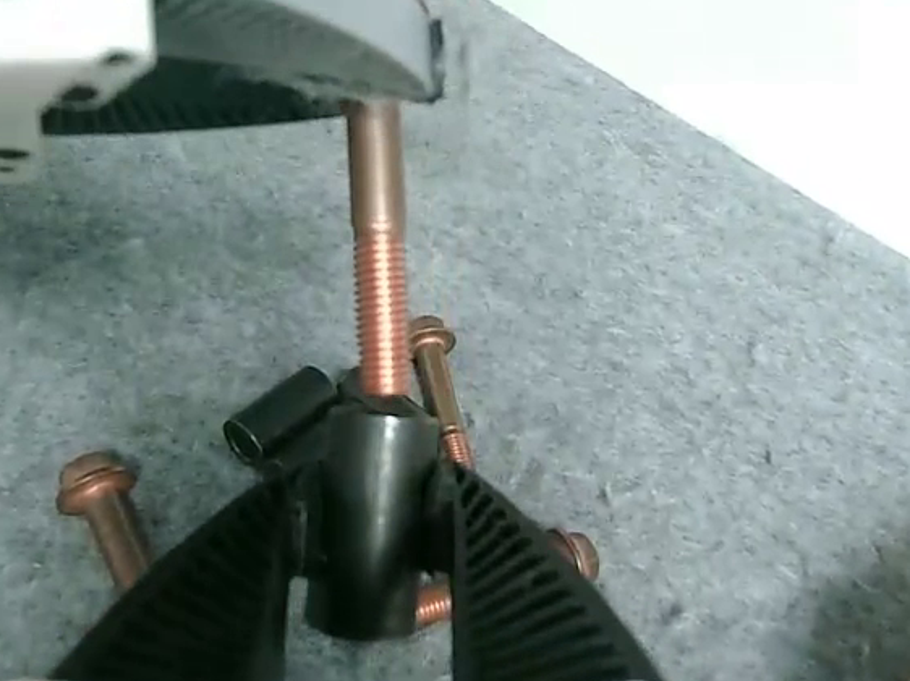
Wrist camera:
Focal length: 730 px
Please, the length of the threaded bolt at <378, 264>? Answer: Estimated 4.9 centimeters.
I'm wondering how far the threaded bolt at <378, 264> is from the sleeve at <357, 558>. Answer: About 4.8 centimeters.
